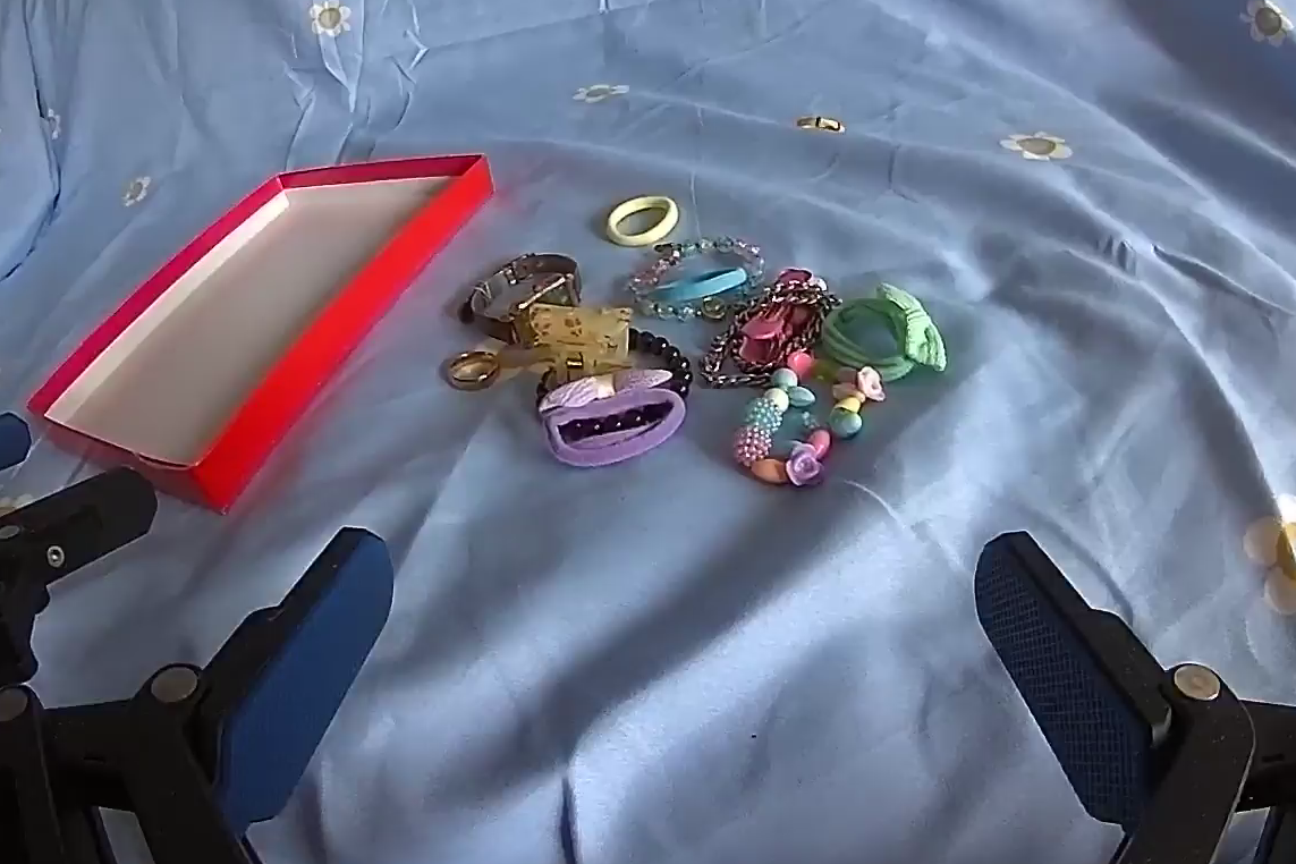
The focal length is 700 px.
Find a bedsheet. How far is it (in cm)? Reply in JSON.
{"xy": [680, 738], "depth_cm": 15.2}
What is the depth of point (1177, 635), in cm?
14.3
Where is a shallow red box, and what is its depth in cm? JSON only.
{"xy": [221, 349], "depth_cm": 35.0}
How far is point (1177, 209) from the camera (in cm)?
29.0
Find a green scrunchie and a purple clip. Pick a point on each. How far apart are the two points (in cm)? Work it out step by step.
Green scrunchie: pixel (889, 308), depth ≈ 25.5 cm
Purple clip: pixel (574, 437), depth ≈ 24.1 cm
Offset in the image plane ≈ 12.5 cm
Depth offset = 25.5 - 24.1 = 1.4 cm
Distance = √(offset in the image plane² + depth offset²) = √(12.5² + 1.4²) = 12.6 cm
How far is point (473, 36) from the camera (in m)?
0.613
